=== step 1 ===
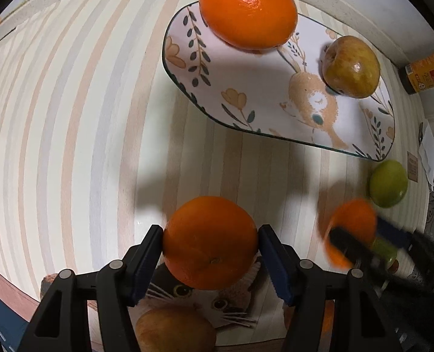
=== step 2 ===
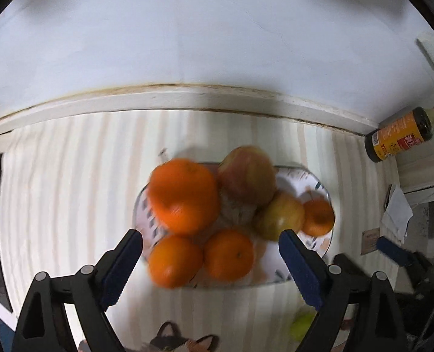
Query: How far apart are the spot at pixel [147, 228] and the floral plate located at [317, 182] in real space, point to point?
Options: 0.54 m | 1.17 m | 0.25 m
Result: 0.25 m
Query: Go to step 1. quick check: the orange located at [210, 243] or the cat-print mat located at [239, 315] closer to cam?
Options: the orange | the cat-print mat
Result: the orange
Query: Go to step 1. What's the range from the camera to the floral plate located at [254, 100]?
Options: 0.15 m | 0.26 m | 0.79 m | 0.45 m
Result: 0.15 m
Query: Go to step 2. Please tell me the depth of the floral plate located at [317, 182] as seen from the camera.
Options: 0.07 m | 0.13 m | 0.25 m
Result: 0.25 m
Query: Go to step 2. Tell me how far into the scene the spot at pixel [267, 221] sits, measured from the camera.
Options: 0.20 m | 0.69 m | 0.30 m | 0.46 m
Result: 0.20 m
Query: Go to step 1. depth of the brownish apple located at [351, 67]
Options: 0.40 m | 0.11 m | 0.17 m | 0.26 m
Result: 0.11 m
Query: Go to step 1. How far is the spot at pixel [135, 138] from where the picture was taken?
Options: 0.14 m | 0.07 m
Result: 0.14 m
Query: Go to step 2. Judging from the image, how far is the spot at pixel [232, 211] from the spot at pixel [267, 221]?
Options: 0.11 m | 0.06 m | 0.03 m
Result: 0.06 m
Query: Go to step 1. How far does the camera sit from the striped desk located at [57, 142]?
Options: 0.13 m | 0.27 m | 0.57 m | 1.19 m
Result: 0.13 m
